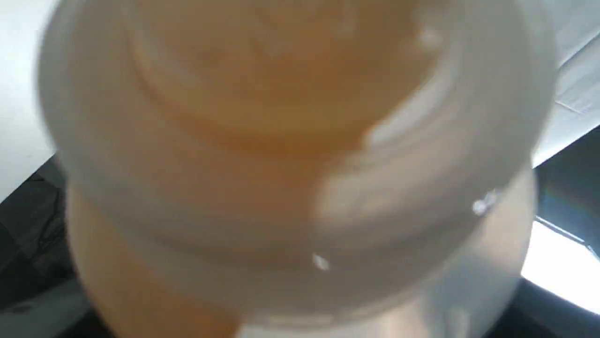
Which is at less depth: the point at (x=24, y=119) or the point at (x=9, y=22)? The closer one is the point at (x=9, y=22).
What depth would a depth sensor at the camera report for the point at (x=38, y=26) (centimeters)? Roughly 33.1 cm.
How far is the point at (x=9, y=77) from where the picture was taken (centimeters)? Approximately 33.2 cm.
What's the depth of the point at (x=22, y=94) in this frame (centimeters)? Maybe 35.6 cm.
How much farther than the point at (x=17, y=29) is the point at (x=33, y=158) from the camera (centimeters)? I'd say 10.4 cm.
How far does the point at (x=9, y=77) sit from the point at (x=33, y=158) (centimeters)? About 11.3 cm apart.
